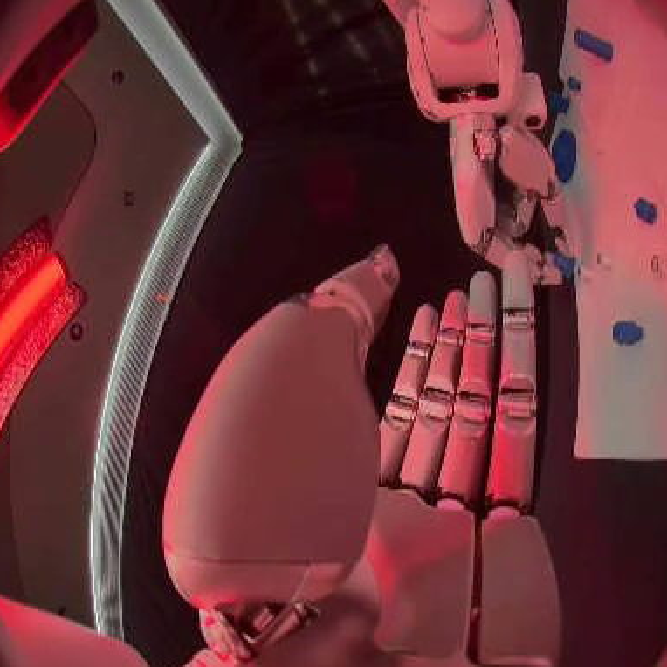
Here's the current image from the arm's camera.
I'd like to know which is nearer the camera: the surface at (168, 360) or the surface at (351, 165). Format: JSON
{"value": "surface at (351, 165)"}

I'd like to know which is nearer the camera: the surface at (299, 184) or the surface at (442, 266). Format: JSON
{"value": "surface at (442, 266)"}

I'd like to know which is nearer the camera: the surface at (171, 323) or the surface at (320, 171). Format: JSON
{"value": "surface at (320, 171)"}

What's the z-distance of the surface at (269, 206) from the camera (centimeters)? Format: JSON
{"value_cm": 113.1}

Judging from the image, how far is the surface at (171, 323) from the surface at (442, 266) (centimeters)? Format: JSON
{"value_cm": 142.4}

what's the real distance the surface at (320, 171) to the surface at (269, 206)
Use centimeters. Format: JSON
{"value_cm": 29.3}

